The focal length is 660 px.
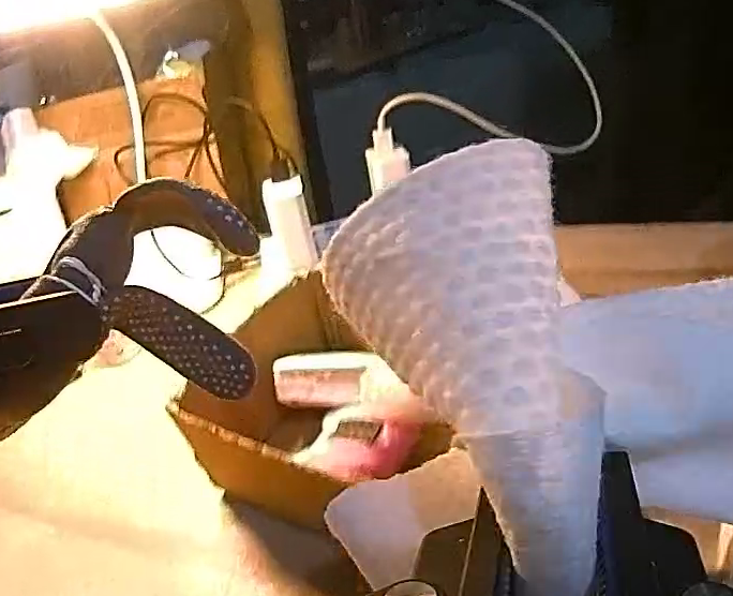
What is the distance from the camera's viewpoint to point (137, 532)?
32.6cm

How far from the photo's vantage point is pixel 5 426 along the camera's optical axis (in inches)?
6.67

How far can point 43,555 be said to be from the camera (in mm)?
321

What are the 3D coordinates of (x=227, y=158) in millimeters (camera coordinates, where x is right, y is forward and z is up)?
(-127, 572, 121)

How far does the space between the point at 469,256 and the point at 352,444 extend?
220mm

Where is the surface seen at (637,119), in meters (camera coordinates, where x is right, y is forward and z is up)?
(0.391, 0.893, 0.269)

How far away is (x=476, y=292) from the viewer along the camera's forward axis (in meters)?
0.091

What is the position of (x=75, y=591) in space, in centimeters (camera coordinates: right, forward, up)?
(-16.1, 29.7, -14.6)

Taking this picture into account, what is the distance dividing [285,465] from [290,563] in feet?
0.232

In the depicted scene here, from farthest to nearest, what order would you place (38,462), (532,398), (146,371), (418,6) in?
1. (418,6)
2. (146,371)
3. (38,462)
4. (532,398)

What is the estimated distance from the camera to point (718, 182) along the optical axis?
0.924 m

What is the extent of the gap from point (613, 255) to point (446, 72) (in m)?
0.472

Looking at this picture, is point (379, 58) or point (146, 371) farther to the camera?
point (379, 58)

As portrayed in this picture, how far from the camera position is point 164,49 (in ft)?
1.888

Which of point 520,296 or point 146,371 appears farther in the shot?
point 146,371

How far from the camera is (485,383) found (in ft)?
0.289

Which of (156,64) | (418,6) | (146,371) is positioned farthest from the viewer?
(418,6)

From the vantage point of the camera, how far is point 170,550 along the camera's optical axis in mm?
311

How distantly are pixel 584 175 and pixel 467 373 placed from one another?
0.931 metres

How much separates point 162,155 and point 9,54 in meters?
0.288

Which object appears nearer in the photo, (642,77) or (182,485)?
(182,485)

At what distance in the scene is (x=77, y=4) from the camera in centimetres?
34.6

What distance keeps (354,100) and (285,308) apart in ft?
1.709
